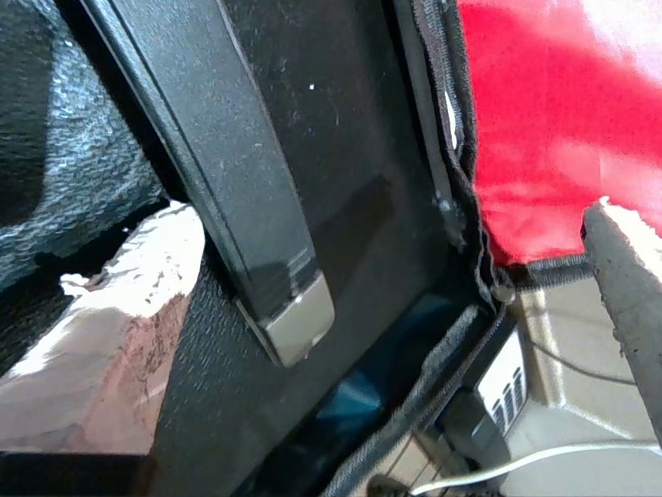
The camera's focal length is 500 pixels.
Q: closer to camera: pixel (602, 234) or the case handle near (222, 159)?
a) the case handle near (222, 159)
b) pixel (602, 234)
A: b
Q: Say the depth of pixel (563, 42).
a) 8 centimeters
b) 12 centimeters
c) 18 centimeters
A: c
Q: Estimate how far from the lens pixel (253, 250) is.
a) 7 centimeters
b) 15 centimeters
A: b
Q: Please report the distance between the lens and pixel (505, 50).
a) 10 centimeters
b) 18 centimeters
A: b
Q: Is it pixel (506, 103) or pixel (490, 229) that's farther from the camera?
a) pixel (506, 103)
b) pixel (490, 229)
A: b
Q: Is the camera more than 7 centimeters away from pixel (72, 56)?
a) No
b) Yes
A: b
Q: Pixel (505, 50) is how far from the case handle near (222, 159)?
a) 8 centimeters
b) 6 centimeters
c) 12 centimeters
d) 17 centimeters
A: c
